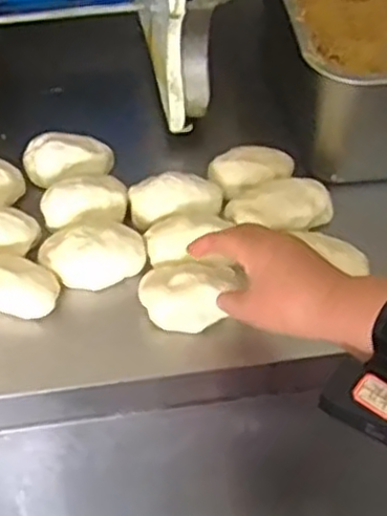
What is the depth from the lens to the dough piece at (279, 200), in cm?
71.6
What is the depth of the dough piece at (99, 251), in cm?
68.2
